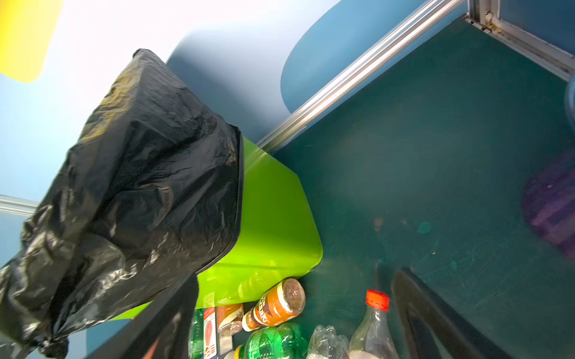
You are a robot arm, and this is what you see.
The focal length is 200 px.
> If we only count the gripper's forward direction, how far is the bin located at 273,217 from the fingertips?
Around 19.3cm forward.
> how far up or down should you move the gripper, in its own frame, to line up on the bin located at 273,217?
Shift 13.0cm down.
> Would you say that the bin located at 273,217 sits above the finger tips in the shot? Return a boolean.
True.
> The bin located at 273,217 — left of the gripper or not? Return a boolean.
true
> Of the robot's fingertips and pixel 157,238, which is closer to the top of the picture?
Pixel 157,238 is nearer the top of the picture than the robot's fingertips.
